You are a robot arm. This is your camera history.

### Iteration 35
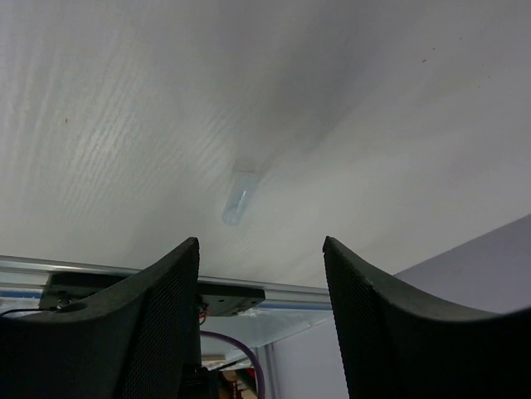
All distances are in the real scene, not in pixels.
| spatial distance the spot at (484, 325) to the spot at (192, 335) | 27.0 cm |
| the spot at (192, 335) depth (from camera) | 27.7 cm |
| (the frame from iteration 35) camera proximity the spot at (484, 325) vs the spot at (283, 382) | the spot at (484, 325) |

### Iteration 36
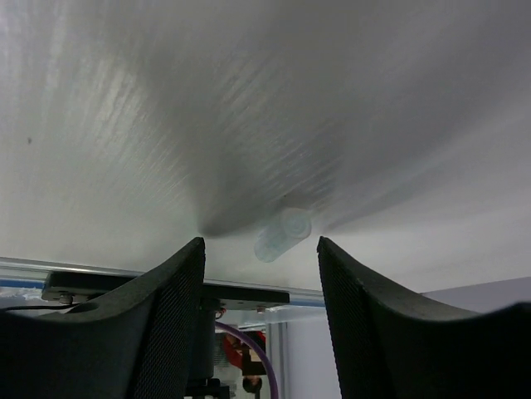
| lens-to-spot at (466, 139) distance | 8.6 cm |

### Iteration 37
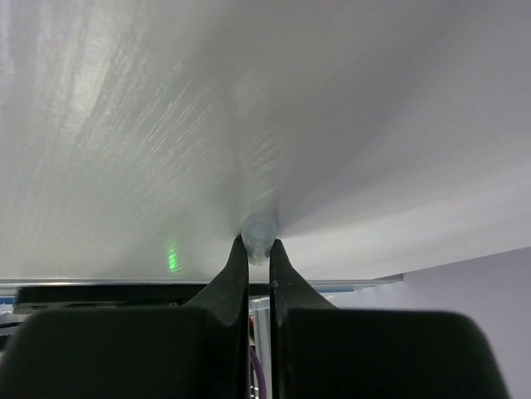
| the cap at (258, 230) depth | 12.9 cm |
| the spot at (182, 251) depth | 16.4 cm |
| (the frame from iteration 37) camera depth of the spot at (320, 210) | 12.5 cm |
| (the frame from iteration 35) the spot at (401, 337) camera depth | 6.5 cm |

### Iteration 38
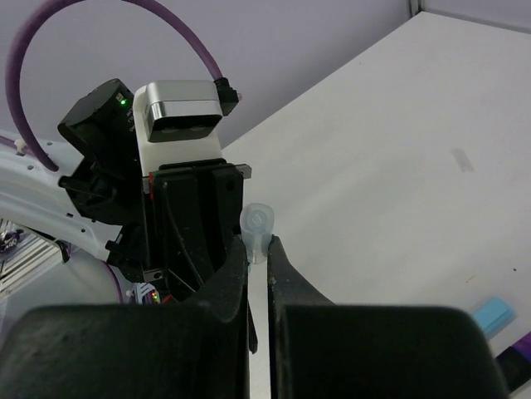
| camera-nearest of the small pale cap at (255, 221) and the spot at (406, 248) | the small pale cap at (255, 221) |
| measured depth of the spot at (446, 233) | 41.4 cm |
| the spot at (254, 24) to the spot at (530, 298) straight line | 64.5 cm |
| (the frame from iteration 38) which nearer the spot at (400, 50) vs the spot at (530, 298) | the spot at (530, 298) |

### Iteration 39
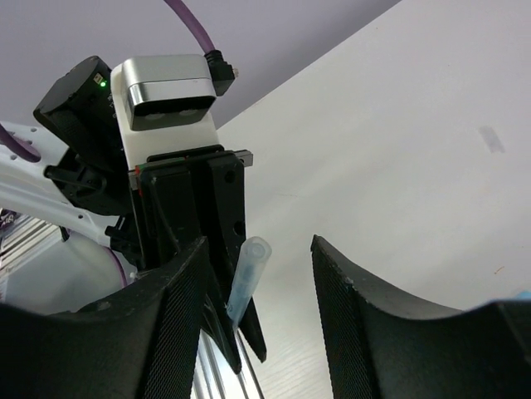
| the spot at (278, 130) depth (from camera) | 61.5 cm |
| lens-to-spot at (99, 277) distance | 60.9 cm |
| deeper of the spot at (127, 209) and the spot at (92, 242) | the spot at (92, 242) |
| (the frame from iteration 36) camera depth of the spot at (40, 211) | 12.3 cm |
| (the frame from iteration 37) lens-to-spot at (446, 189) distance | 11.8 cm |
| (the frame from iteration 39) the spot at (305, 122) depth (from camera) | 59.6 cm |
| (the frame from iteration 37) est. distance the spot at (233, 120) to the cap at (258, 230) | 7.0 cm |
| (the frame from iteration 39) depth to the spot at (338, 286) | 10.1 cm |
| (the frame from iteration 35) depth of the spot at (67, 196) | 17.0 cm |
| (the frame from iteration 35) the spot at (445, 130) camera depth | 17.5 cm |
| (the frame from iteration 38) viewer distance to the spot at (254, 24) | 66.7 cm |
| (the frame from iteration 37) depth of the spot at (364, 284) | 43.9 cm |
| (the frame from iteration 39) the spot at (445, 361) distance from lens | 4.8 cm |
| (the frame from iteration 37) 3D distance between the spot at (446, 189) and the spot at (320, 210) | 4.6 cm |
